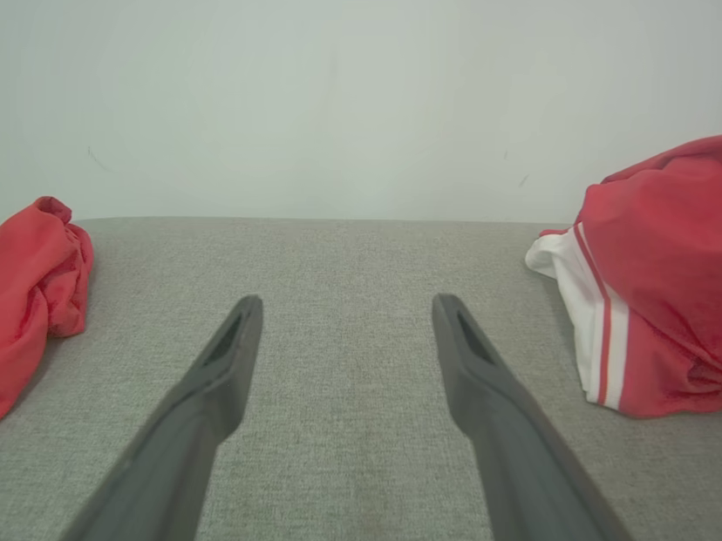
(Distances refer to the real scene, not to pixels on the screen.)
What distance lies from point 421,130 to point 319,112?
13.9 cm

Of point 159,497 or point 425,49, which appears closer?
point 159,497

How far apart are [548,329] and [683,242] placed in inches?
3.56

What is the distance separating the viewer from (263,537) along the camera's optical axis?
16.3cm

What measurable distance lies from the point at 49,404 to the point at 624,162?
0.711 meters

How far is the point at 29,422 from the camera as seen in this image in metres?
0.201

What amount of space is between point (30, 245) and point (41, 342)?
8.7cm

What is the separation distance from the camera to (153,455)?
6.3 cm

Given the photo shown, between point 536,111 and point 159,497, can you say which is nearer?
point 159,497

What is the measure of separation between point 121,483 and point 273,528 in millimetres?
132

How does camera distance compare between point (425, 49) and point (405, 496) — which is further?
point (425, 49)

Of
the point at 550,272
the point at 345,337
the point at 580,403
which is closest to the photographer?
the point at 580,403

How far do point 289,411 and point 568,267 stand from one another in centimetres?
21.4

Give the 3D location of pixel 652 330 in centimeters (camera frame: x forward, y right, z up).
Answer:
(23.1, 16.0, -3.3)

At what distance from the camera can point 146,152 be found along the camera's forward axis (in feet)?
1.896

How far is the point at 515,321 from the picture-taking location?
0.935ft

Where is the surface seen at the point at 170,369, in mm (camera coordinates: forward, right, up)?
(236, -111, -58)

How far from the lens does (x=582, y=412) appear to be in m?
0.221

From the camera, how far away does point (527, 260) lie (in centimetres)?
35.3

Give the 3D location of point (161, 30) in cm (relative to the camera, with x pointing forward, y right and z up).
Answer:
(51.8, -24.7, 29.8)

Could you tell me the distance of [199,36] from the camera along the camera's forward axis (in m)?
0.522

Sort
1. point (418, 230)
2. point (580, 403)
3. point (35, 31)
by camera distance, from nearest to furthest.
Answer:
1. point (580, 403)
2. point (418, 230)
3. point (35, 31)

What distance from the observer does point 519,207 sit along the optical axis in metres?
0.638
